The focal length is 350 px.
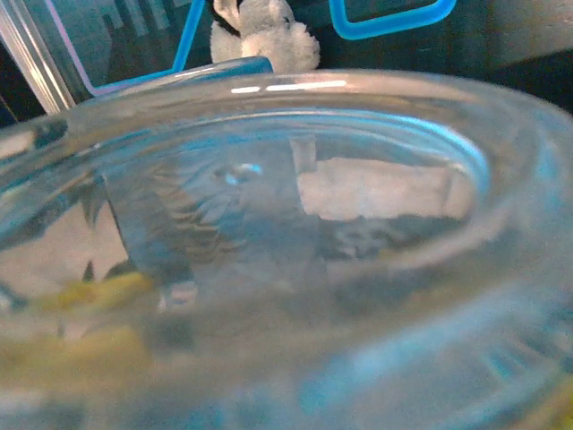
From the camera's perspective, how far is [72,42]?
0.584 meters

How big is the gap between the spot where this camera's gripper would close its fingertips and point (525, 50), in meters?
0.398

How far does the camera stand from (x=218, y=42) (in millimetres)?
363

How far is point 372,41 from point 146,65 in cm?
35.4

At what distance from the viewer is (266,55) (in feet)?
1.154

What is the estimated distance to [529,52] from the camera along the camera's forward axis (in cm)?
34.4

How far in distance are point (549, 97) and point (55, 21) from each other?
717 millimetres

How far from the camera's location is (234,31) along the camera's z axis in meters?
0.345

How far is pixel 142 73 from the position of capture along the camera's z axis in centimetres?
55.7

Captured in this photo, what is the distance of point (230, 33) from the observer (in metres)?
0.347

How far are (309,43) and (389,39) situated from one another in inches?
3.63

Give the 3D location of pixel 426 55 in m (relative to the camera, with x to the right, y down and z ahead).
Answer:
(0.153, -0.179, 0.382)

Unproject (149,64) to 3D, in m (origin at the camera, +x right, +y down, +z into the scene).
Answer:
(-0.216, -0.241, 0.542)

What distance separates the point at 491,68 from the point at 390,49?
10.7cm

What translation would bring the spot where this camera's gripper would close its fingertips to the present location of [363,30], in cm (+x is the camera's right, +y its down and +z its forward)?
(8.5, -24.9, 30.2)

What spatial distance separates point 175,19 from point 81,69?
237 millimetres

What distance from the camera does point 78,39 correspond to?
576mm

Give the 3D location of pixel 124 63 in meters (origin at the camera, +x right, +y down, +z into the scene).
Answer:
(-0.265, -0.251, 0.562)

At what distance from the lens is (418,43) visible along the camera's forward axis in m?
0.379

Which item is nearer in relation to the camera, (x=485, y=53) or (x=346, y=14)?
(x=485, y=53)

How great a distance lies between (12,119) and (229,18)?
519 mm

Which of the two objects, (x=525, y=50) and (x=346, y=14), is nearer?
(x=525, y=50)
